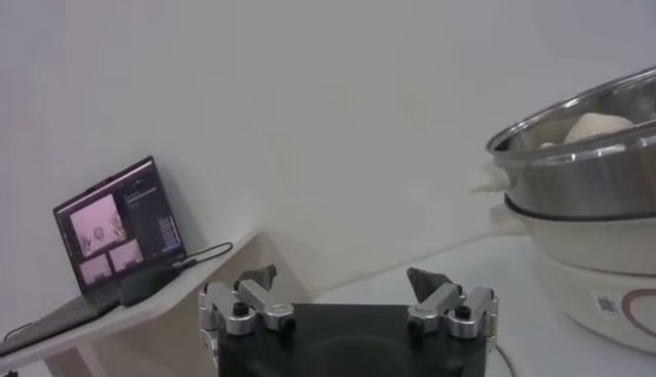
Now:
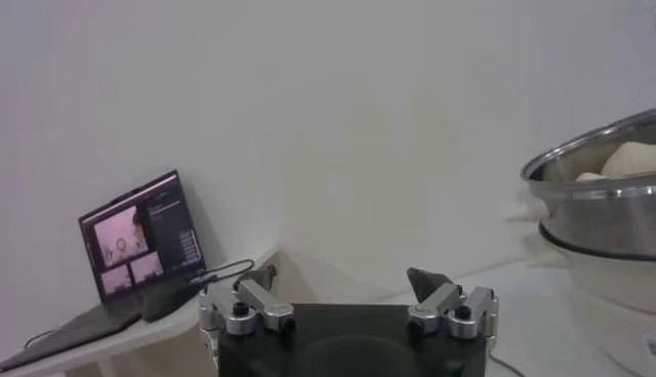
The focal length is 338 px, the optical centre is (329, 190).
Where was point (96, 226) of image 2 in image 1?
[72, 216]
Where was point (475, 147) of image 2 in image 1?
[448, 124]
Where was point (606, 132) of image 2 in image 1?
[567, 105]
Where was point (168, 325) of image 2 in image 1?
[147, 307]
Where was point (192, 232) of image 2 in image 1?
[170, 218]
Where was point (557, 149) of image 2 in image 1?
[521, 123]
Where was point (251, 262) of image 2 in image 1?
[230, 245]
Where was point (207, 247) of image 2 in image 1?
[186, 232]
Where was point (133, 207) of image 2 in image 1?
[109, 195]
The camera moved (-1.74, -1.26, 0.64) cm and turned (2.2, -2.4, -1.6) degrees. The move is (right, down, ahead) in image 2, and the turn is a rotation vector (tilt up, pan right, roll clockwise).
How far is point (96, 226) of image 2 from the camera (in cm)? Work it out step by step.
Match in image 1: (72, 216)
Lens distortion: small
Without the rotation = (72, 216) rotated by (-2.2, 2.4, 1.6) degrees = (92, 221)
Disparity in y = 221 - 226 = -5 px, too small to triangulate
Estimated depth ~ 89.9 cm
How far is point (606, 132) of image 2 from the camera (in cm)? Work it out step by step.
Match in image 1: (567, 105)
Lens distortion: small
Without the rotation = (567, 105) rotated by (-2.2, 2.4, 1.6) degrees = (589, 123)
Disparity in x = 589 - 606 = -17 px
Pixels from centre = 589 - 329 = 260 px
Depth = (focal length * move right - pixels from centre * move ahead) / disparity = (338 * (-1.74) - 260 * 0.64) / (-17) = (-588.12 - 166.4) / (-17) = -754.52 / (-17) = 44.4 cm
